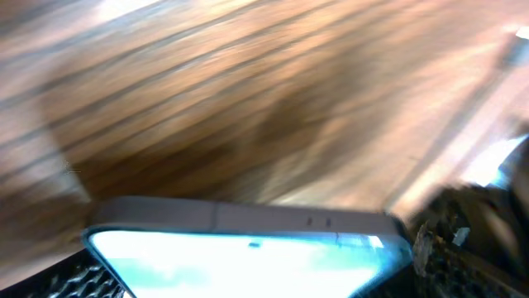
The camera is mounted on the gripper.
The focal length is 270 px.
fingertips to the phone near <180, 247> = 0.032 m
